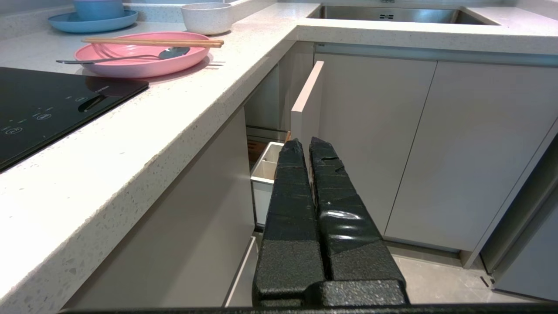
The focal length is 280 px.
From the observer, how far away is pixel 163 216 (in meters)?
0.30

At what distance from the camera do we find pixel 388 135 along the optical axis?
0.83 meters

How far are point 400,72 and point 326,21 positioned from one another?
239 millimetres

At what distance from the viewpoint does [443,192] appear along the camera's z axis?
891 millimetres

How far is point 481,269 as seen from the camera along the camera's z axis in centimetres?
105.7

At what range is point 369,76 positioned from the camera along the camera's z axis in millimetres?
745

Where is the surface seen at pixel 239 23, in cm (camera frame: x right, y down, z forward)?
(-10.3, -35.4, 72.2)

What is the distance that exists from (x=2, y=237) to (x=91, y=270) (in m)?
0.05

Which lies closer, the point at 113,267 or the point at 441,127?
the point at 113,267

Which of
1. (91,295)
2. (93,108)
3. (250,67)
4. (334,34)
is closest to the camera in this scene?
(91,295)

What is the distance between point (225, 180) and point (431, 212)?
2.588ft

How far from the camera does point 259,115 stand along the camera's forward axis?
79.3 cm

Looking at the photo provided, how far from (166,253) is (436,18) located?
3.874 feet

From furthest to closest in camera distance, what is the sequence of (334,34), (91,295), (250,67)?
(334,34)
(250,67)
(91,295)

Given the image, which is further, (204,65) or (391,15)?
(391,15)

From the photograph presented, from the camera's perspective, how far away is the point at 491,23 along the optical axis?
0.74 metres

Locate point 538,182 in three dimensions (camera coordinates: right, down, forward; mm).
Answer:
(712, 58, 767)

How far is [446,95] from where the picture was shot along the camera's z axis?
0.72 m

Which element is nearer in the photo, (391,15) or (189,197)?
(189,197)

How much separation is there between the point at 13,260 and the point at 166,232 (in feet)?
0.52

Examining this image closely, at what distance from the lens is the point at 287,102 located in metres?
0.80

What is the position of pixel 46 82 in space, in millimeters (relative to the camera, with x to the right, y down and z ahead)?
(-306, -104, 368)

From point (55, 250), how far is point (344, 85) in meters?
0.73
